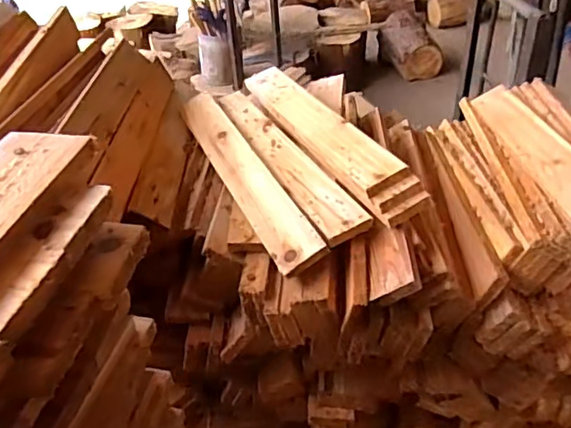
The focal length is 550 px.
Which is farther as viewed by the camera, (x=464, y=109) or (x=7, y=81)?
(x=464, y=109)

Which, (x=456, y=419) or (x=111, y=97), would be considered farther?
(x=456, y=419)

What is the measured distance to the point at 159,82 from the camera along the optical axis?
3.542 ft

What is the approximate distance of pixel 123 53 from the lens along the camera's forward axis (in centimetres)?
98.4

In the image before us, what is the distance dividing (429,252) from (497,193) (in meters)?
0.216

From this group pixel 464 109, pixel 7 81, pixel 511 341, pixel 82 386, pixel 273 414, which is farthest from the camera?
pixel 464 109

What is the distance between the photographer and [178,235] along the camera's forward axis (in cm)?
85.1

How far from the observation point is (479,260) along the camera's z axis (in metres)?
0.821

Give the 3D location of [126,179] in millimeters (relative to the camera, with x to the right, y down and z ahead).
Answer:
(-249, -55, 841)

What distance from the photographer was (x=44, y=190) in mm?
372

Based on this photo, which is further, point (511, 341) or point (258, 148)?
point (258, 148)

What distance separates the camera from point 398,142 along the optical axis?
1.114m

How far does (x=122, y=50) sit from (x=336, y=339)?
63.7cm

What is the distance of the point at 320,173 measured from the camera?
2.920ft

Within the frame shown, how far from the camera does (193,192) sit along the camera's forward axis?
930 mm

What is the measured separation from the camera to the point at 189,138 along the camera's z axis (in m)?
1.033

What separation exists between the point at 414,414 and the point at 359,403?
199 mm

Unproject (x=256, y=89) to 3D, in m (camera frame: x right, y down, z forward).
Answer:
(-0.058, -0.252, 1.090)

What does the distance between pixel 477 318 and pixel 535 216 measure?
0.594ft

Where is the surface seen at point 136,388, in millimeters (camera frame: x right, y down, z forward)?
(-136, 158, 501)

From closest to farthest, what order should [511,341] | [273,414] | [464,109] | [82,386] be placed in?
1. [82,386]
2. [511,341]
3. [273,414]
4. [464,109]

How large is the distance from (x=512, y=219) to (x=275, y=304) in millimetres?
387

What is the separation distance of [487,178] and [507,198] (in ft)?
0.275
